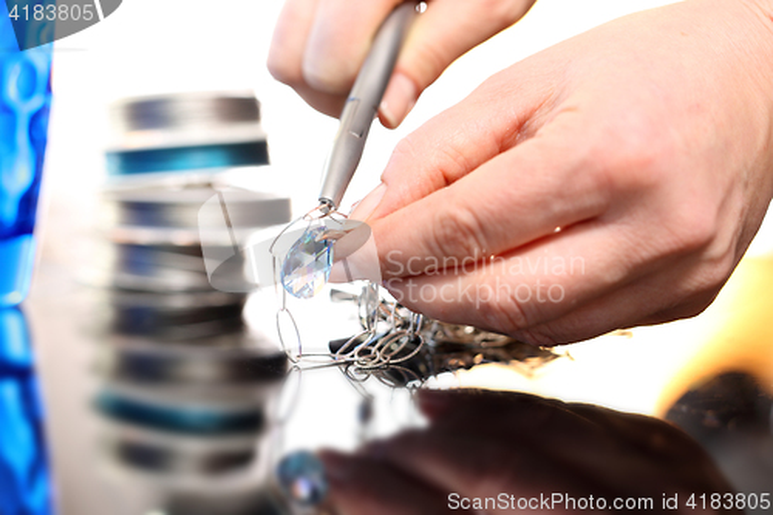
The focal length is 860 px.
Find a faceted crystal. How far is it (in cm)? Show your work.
Position in the image: (308, 265)
Edge pixels: (296, 296), (322, 226)
Apparent size = √((322 − 296)² + (296 − 226)²) = 75 px
Actual size ≈ 2.0 cm
Distance = focal length × actual size / apparent size = 860 × 2.0 / 75 = 22.9 cm
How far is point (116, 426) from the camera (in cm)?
20.1
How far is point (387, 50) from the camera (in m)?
0.297
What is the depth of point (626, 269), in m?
0.211
